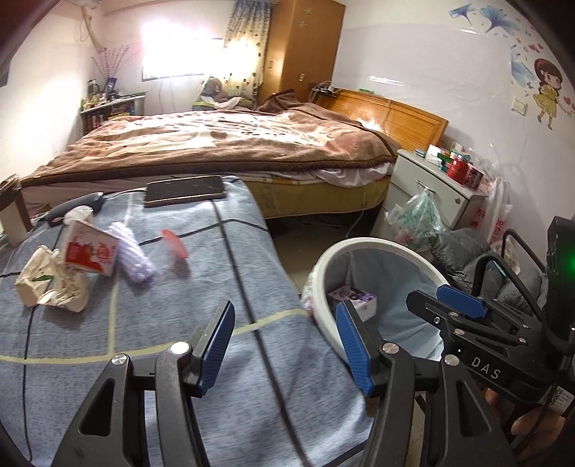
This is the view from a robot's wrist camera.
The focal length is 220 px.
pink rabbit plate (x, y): not in view
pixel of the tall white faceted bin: tall white faceted bin not found
